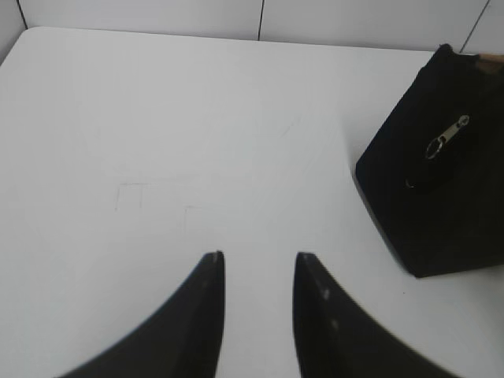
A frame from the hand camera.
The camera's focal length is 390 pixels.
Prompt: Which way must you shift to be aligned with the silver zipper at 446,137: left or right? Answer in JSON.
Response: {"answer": "right"}

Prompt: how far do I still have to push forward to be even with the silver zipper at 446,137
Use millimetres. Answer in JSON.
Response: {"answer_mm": 202}

